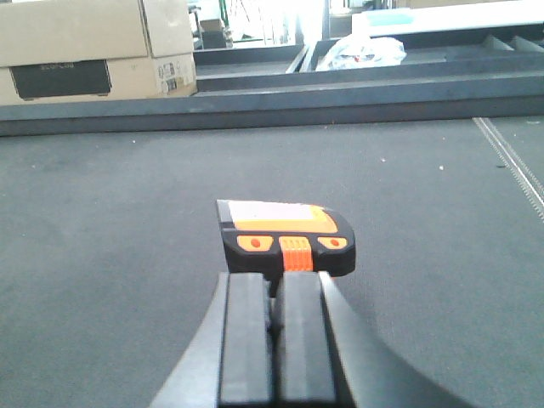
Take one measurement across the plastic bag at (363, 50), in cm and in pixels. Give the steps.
Real size ≈ 28.1 cm
Endpoints: (327, 53), (403, 47)
Apparent size = √((403 − 327)² + (53 − 47)²) = 76 px
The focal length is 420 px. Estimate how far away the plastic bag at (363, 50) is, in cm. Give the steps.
Depth = focal length × real size ÷ apparent size = 420 × 28.1 ÷ 76 = 155.3 cm
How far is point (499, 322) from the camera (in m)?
0.41
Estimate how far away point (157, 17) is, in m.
0.96
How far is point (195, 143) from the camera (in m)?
0.91
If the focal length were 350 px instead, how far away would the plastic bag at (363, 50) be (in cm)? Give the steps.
Depth = focal length × real size ÷ apparent size = 350 × 28.1 ÷ 76 = 129.4 cm
